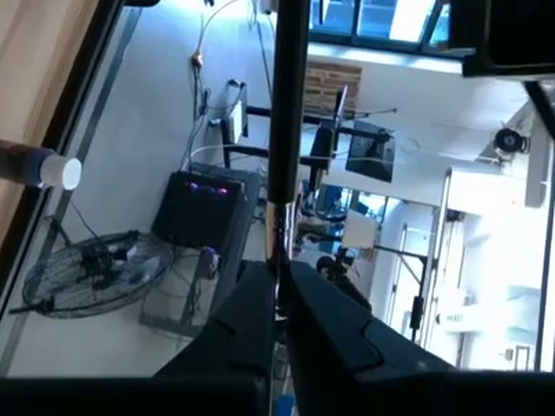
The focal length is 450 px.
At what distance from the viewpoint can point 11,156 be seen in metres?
0.34

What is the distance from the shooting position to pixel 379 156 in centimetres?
354.7

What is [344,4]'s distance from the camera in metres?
4.77

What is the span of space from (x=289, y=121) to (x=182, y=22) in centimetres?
285.9

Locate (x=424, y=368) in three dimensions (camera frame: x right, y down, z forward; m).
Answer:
(0.019, 0.021, 0.059)

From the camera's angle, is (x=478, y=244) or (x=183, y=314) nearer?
(x=183, y=314)

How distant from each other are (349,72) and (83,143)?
3677 millimetres

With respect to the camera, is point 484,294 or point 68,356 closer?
point 68,356

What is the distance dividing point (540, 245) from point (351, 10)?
292.7 centimetres

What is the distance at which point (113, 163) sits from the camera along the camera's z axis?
220.9 cm

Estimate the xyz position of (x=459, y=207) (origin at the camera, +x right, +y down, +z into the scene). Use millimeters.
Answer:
(1714, -9, 4375)

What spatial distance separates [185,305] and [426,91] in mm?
3201

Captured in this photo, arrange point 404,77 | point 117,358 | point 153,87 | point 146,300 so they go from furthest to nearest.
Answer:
point 404,77 → point 146,300 → point 117,358 → point 153,87

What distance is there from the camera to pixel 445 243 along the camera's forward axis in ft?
14.28

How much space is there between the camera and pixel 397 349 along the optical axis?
0.07 m

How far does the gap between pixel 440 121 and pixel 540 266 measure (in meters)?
1.74

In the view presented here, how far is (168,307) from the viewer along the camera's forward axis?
3.06 meters

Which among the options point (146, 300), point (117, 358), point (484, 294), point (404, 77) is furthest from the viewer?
point (404, 77)

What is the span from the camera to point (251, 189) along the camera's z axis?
314.4 cm

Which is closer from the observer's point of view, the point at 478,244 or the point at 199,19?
the point at 199,19

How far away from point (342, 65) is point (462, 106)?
1312mm

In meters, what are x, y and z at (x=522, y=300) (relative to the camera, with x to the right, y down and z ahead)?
(2.053, 0.781, 3.922)

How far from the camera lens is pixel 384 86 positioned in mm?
4768
